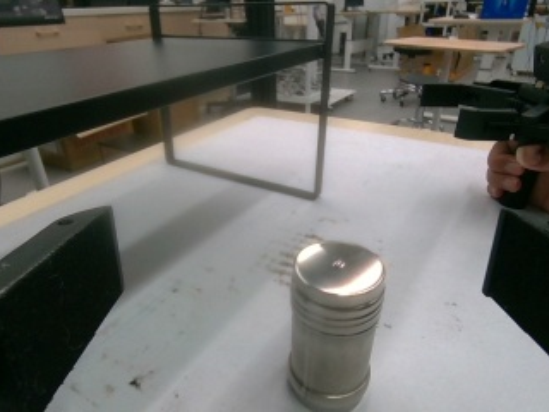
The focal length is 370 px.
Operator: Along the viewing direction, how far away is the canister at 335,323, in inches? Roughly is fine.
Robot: 6 in.
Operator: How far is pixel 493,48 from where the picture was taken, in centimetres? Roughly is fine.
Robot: 124 cm.
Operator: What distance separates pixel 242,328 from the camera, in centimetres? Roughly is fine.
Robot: 24 cm.
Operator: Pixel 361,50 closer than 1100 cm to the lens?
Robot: Yes.
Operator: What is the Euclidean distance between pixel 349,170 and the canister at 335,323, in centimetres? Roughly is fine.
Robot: 32 cm.
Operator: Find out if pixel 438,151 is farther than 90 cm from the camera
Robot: No.
